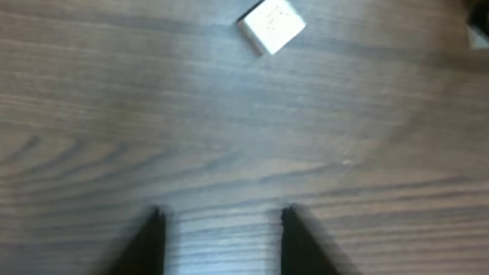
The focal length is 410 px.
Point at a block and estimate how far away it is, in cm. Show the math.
Location: (272, 23)
Edges: (252, 41), (291, 7)
Span in pixels = sqrt((291 - 252)^2 + (41 - 7)^2) = 52 px
True span ≈ 3.3 cm
Depth = focal length * true span / span in pixels = 410 * 3.3 / 52 = 26.0 cm
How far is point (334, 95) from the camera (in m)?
0.30
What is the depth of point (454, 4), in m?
0.31
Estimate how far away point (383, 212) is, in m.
0.31
